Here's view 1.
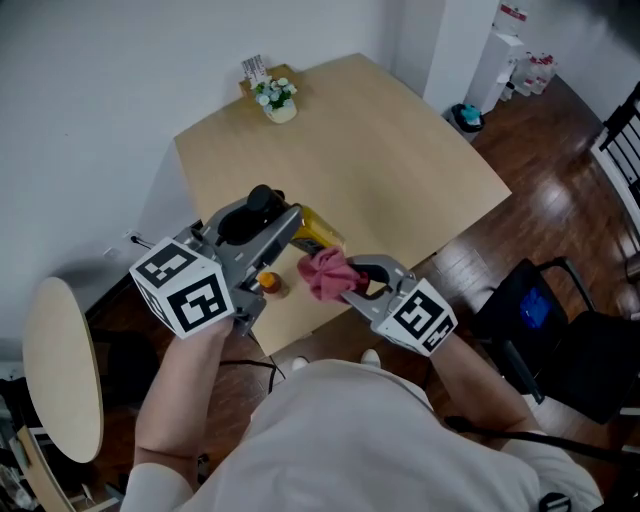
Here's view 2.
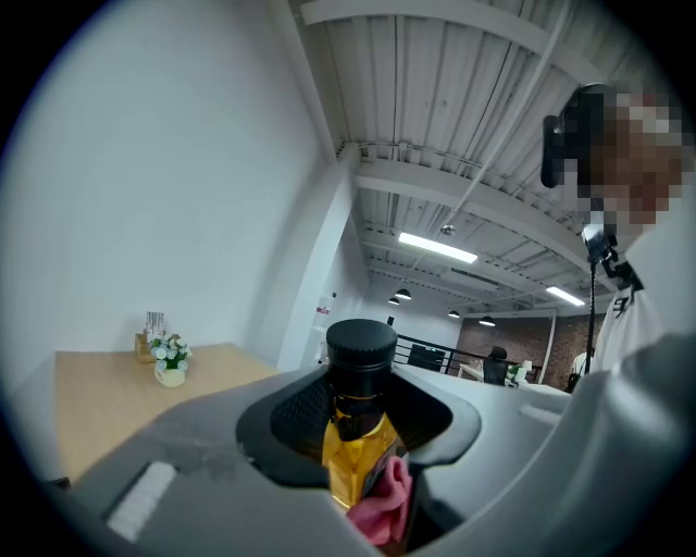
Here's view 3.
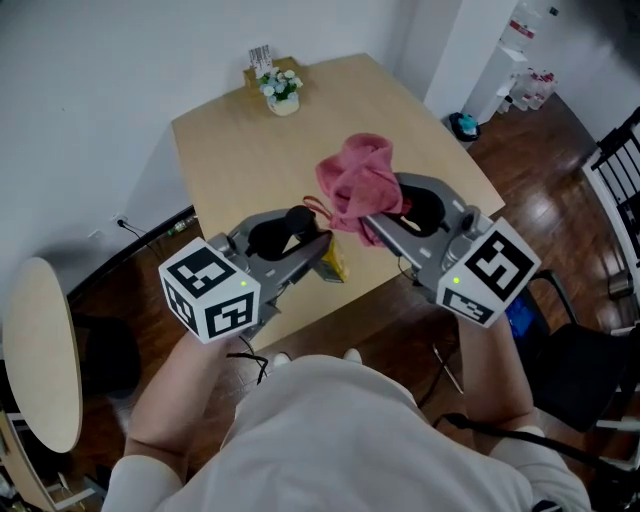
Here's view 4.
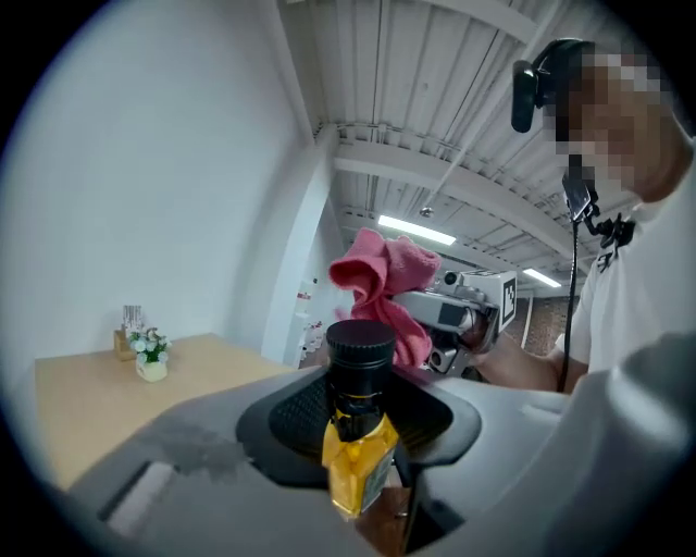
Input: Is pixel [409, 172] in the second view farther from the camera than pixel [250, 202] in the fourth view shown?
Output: Yes.
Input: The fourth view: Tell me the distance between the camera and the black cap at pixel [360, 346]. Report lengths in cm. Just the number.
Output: 8
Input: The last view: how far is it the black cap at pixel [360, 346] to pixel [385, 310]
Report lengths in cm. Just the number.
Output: 6
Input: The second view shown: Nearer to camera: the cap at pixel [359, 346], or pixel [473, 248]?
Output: cap at pixel [359, 346]
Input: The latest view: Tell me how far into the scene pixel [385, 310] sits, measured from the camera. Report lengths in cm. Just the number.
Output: 13
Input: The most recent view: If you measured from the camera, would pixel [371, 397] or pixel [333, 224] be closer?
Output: pixel [371, 397]
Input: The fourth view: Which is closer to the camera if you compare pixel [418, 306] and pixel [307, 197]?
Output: pixel [418, 306]
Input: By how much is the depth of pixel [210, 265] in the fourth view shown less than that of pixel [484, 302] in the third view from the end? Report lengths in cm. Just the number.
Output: 329
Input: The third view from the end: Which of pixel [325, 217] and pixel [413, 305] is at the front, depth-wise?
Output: pixel [325, 217]
